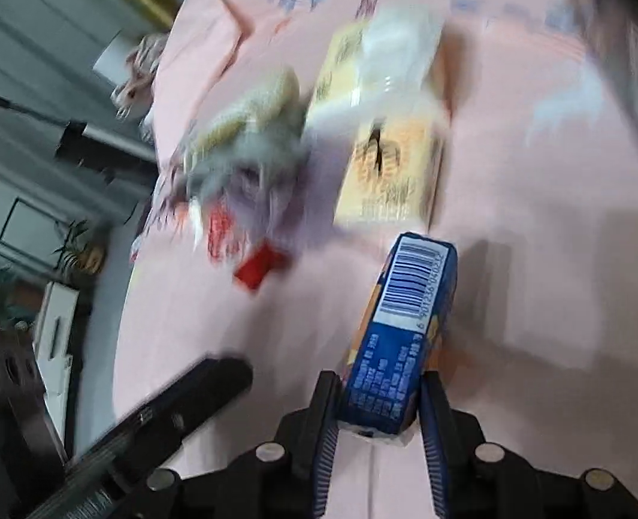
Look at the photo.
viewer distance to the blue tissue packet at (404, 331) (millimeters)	113
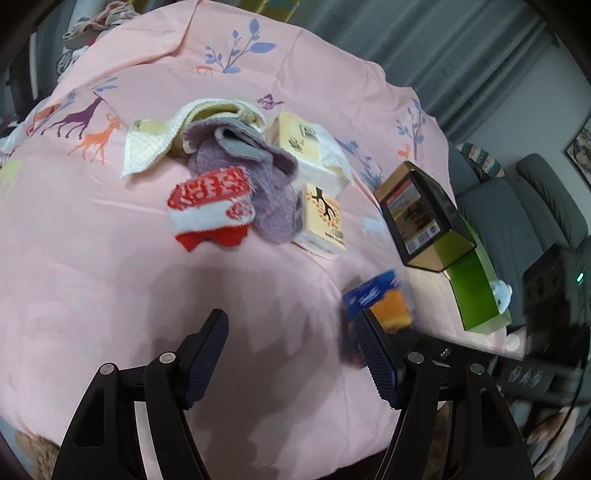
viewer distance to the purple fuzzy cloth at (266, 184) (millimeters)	157
